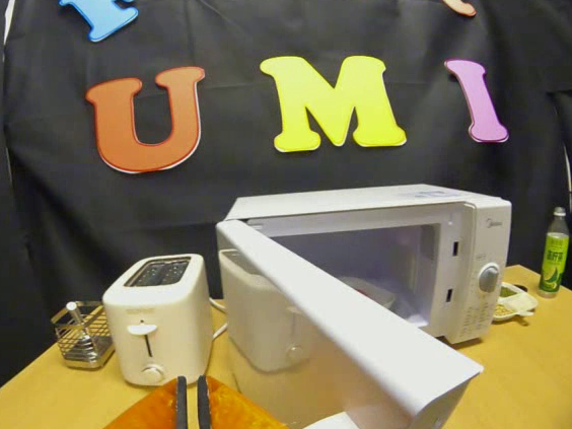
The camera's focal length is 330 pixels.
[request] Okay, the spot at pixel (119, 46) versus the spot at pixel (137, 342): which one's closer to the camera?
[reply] the spot at pixel (137, 342)
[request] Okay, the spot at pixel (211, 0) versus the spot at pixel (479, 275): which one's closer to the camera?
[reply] the spot at pixel (479, 275)
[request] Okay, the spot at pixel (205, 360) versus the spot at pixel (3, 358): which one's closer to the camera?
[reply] the spot at pixel (205, 360)
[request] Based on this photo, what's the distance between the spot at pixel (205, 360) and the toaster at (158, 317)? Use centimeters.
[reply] 12.7 centimeters
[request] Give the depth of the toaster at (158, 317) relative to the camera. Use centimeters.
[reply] 35.6 centimeters
